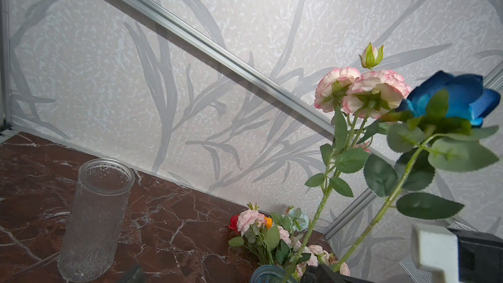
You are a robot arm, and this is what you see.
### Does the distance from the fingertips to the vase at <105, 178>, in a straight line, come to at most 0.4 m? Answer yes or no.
Yes

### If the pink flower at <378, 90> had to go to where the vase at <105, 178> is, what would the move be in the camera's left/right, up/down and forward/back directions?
Left by 0.380 m; down by 0.111 m; forward by 0.023 m

